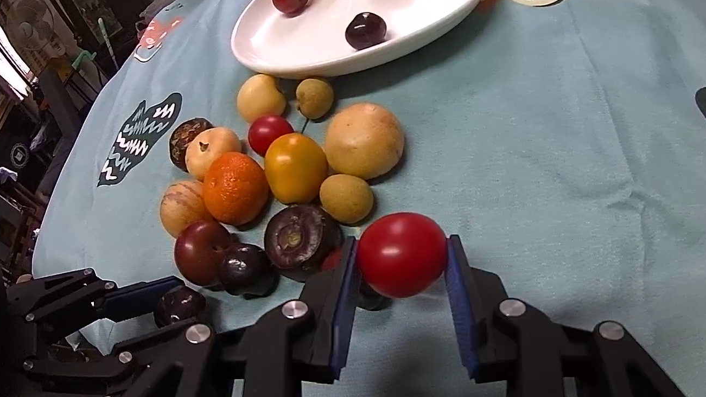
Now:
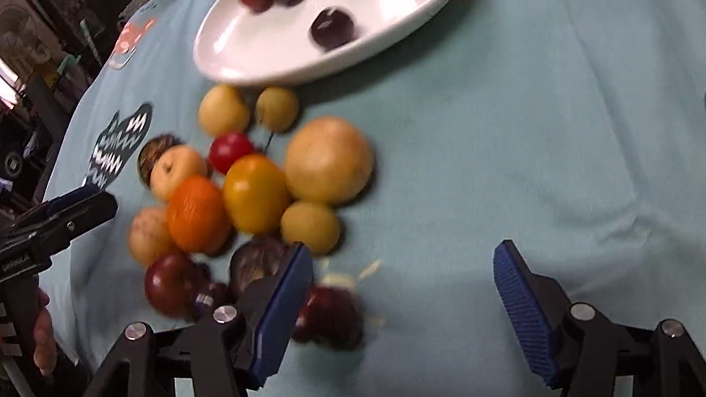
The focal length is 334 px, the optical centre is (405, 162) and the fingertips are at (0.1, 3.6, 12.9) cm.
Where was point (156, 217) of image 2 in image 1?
[190, 187]
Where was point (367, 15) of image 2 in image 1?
[396, 21]
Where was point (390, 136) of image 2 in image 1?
[419, 123]
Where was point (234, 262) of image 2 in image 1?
[270, 227]
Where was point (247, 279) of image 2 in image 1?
[283, 243]
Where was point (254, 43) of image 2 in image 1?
[291, 39]
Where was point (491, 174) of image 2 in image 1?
[508, 155]
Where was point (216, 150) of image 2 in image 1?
[255, 129]
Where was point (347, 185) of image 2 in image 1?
[383, 160]
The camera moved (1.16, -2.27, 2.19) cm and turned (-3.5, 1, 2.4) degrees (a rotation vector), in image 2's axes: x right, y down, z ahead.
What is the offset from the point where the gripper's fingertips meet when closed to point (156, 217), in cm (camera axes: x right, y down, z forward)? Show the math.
Match in image 1: (190, 187)
Lens distortion: too large to triangulate
Estimated depth ≈ 16.1 cm
Right of the camera ≈ -15.3 cm
Down from the camera ≈ 3.4 cm
From the fingertips = (right, down, depth) − fingertips = (-15.3, 3.4, 16.1) − (0.1, 3.6, 12.9) = (-15.4, -0.2, 3.2) cm
Between the fingers? no
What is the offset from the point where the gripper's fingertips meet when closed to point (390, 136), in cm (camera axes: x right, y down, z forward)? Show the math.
Match in image 1: (419, 123)
Lens distortion: small
Without the rotation = (419, 123) rotated by (3.5, -1, -2.4) degrees = (411, 102)
Disparity in y = 102 − 136 = -34 px
Pixels from centre = 102 − 162 = -60 px
Depth = (focal length × move down − pixels from centre × move ahead) / disparity = (334 × (-2.27) − (-60) × 2.19) / (-34) = (-758.18 − (-131.4)) / (-34) = -626.78 / (-34) = 18.4 cm
Right of the camera = (x − centre x) × depth / focal length = (390 − 405) × 18.4 / 334 = -0.8 cm
Down from the camera = (y − centre y) × depth / focal length = (136 − 162) × 18.4 / 334 = -1.4 cm
From the fingertips = (right, down, depth) − fingertips = (-0.8, -1.4, 18.4) − (0.1, 3.6, 12.9) = (-0.9, -5.0, 5.5) cm
Between the fingers? no
